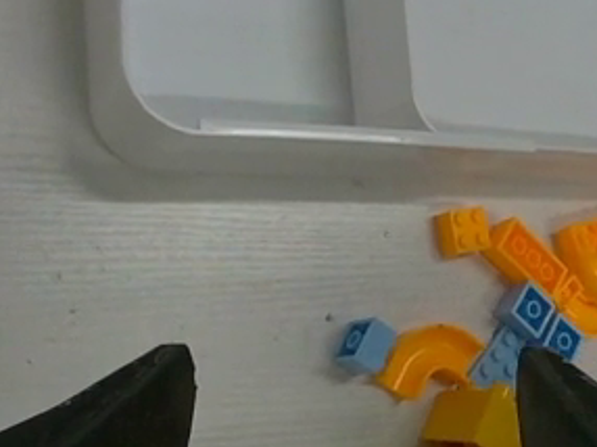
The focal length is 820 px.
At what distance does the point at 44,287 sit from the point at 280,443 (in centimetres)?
8.5

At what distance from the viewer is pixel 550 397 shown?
0.394 feet

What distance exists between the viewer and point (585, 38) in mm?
346

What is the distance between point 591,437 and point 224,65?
0.658 feet

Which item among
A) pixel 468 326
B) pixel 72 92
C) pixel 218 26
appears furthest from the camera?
pixel 468 326

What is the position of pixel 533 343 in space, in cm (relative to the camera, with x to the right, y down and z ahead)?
(8.9, 4.5, 30.0)

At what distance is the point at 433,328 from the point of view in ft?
0.917

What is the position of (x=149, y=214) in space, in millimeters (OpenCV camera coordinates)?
(-44, -2, 253)

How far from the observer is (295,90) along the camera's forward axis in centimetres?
28.0

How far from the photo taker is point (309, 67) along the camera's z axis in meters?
0.284

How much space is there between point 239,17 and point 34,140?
3.07 inches

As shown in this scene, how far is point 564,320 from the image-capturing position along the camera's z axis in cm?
30.2

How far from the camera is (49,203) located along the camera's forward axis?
0.794ft

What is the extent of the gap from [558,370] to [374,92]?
16.6cm

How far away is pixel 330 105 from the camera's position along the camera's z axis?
285 mm

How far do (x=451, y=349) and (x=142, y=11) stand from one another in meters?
0.150

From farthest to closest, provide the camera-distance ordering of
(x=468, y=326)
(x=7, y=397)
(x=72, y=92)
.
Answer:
(x=468, y=326) → (x=72, y=92) → (x=7, y=397)

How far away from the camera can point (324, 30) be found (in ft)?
0.950

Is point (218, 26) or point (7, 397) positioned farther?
point (218, 26)

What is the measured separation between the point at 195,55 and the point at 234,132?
0.183 feet

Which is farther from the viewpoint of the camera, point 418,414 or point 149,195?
point 418,414

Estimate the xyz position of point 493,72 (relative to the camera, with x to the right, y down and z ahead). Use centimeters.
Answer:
(7.7, -6.0, 31.9)

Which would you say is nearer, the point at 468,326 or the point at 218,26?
the point at 218,26
